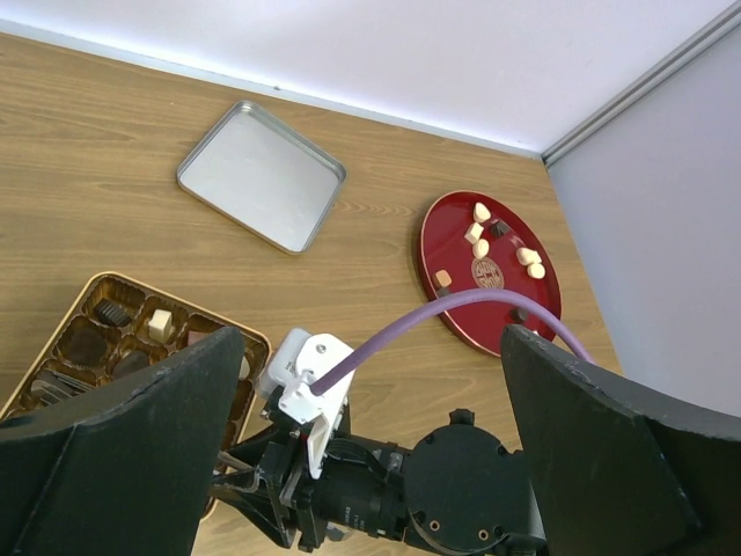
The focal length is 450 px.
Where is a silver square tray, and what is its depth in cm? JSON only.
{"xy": [256, 170], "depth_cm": 61.8}
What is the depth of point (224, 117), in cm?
61.6
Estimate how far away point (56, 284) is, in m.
0.443
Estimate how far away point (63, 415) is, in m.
0.076
